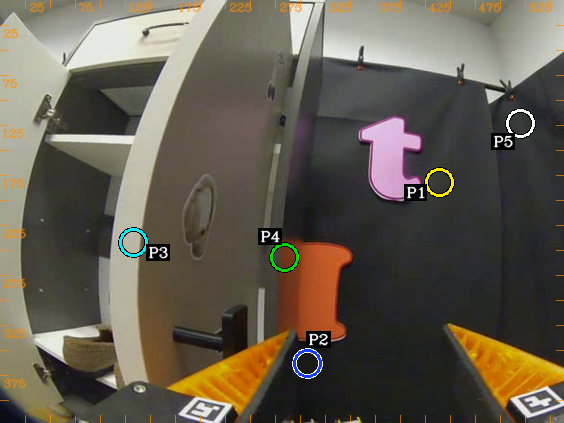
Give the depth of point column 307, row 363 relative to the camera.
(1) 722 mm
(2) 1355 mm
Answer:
(1)
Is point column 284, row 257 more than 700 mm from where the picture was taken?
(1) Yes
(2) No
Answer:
(2)
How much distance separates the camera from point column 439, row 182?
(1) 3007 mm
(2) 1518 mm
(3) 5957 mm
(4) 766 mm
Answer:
(4)
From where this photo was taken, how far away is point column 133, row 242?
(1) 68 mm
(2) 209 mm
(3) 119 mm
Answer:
(3)
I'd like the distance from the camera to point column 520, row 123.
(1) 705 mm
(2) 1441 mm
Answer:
(1)
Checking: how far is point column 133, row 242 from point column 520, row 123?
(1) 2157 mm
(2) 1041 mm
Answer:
(2)
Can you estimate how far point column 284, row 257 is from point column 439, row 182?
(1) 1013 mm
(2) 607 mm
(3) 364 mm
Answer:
(2)
